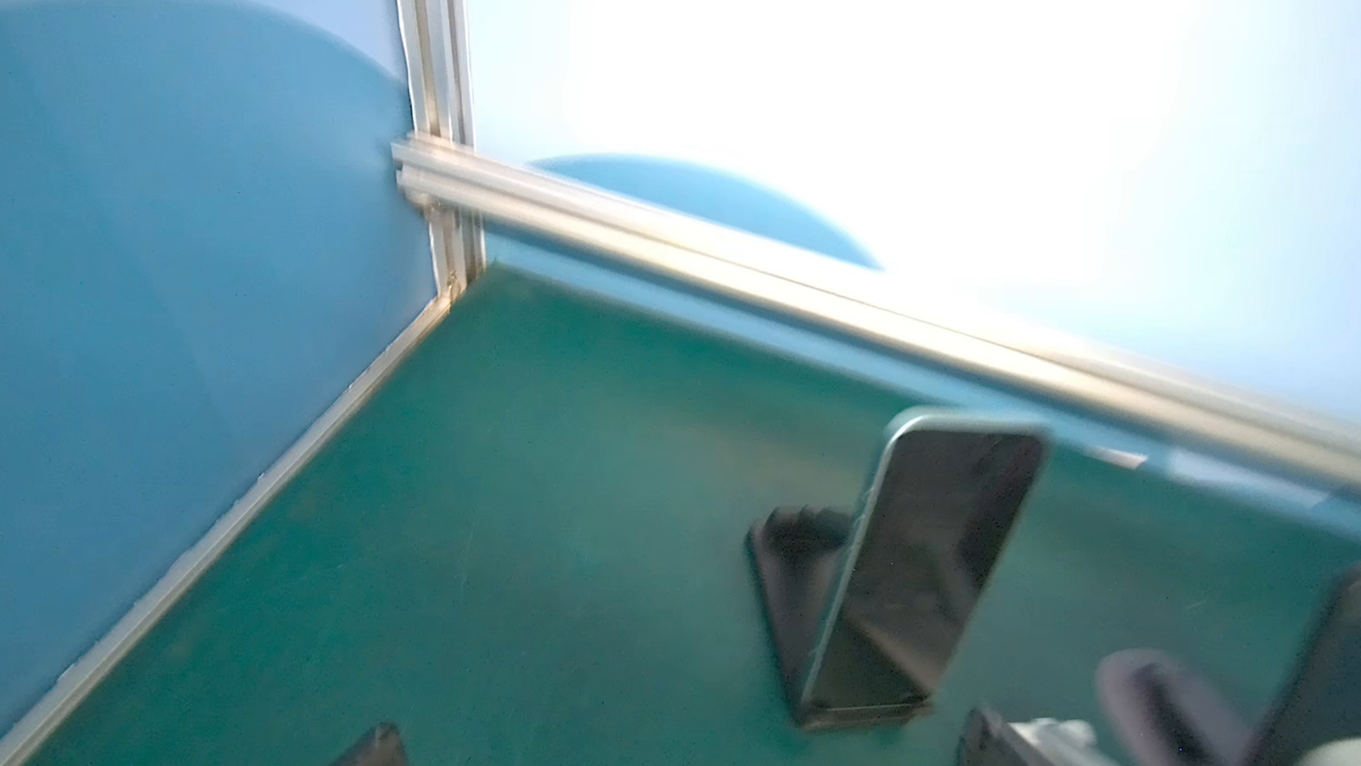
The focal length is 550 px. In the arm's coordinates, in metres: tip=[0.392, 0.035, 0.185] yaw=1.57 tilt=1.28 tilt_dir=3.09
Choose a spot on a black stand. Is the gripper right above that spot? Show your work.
Black stand: pixel (794, 563)
Spot straight below the gripper: below the image
Offset right in the image ≈ 0.102 m
Offset up in the image ≈ 0.149 m
Image right, in the arm's axes = (cos(yaw), sin(yaw)) = (cos(1.57), sin(1.57)) = (0.001, 1.000)
Image up, in the arm's axes = (-sin(yaw), cos(yaw)) = (-1.000, 0.001)
Move = offset right * image right + offset up * image up = 0.102 * (0.001, 1.000) + 0.149 * (-1.000, 0.001) = (-0.149, 0.102) m
New position = tip + move = (0.392, 0.035) + (-0.149, 0.102) = (0.243, 0.137) m
Length of the move = sqrt((-0.149)^2 + 0.102^2) = 0.181 m
Lined up (within 0.02 m)? 0.181 >= 0.02, so no
